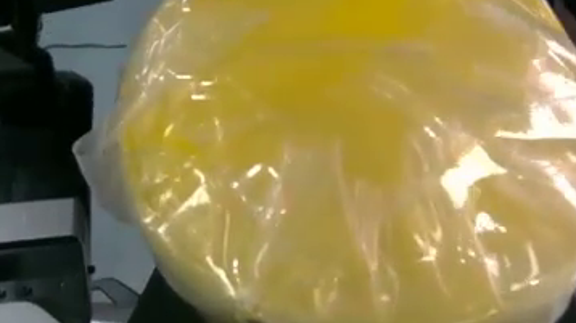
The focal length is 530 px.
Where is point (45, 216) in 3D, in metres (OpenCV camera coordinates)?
(-0.262, 0.059, 0.576)

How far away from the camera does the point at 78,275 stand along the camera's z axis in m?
0.57

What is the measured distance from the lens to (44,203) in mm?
585

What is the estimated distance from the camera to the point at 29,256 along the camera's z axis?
56.0 cm

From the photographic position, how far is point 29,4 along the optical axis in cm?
51.5

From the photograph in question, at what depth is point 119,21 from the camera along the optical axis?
5.768 ft

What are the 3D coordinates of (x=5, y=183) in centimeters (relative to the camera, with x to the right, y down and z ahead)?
(-31.7, 2.5, 59.5)

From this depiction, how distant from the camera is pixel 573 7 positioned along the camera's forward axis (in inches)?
20.79

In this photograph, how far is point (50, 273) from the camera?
566 millimetres

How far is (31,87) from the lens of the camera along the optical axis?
0.60 m

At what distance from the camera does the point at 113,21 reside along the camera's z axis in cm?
176.1

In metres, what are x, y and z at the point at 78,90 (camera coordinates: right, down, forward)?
(-0.271, -0.091, 0.680)
